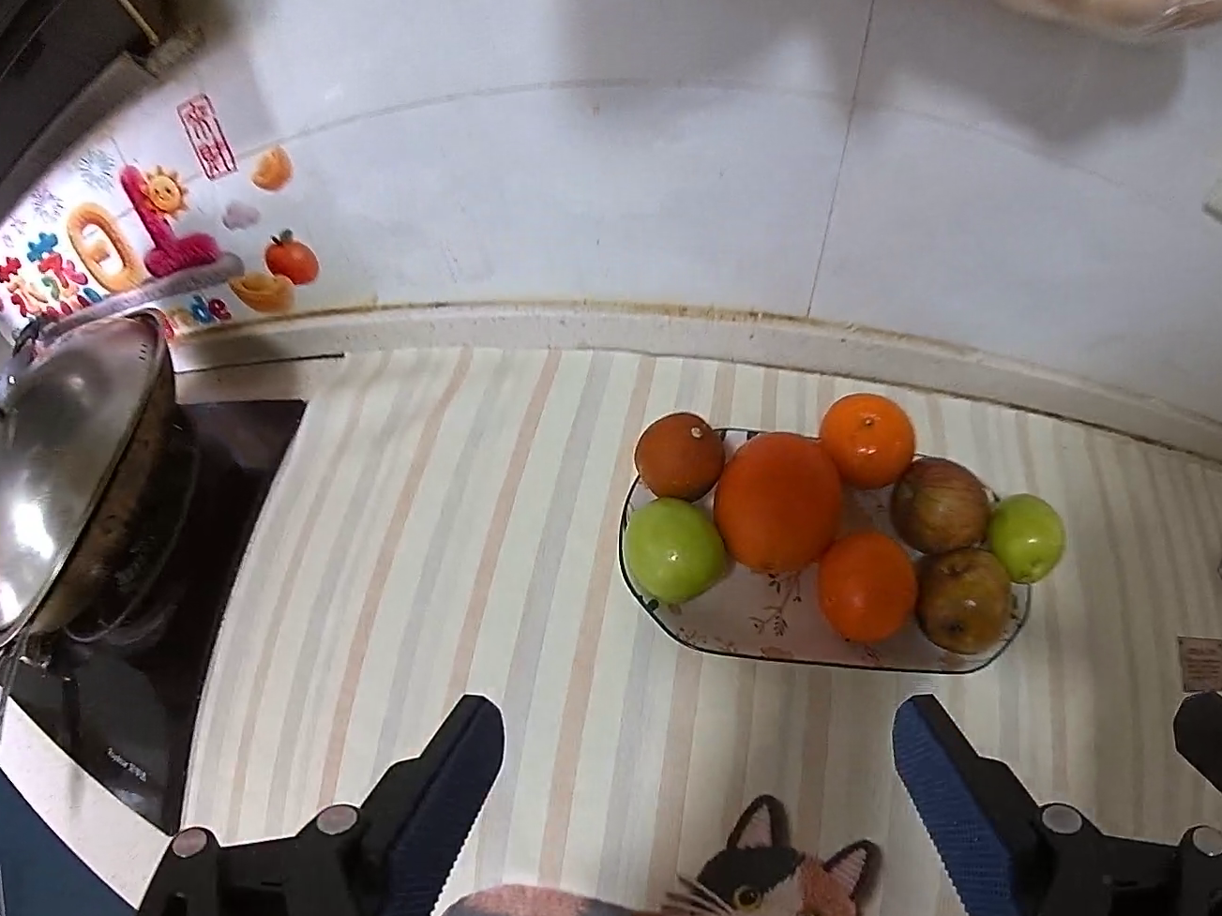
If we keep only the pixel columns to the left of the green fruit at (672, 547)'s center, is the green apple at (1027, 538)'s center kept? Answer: no
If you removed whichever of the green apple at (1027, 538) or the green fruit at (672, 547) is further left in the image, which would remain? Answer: the green apple
